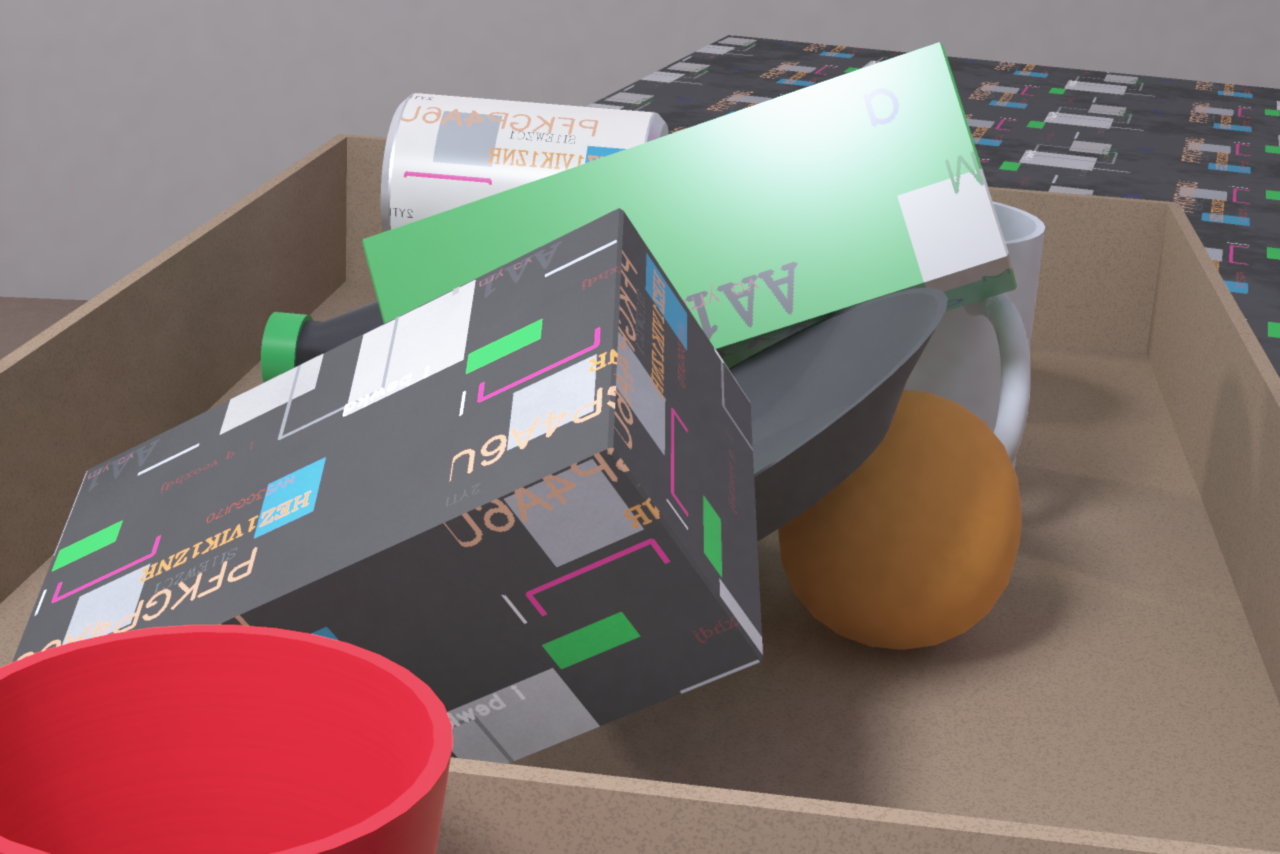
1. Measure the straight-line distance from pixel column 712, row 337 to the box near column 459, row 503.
23.6 cm
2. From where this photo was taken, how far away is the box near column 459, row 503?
40.2 cm
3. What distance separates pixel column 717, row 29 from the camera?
299.1 cm
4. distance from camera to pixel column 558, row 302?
44.4 cm
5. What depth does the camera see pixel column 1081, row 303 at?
94.5 cm
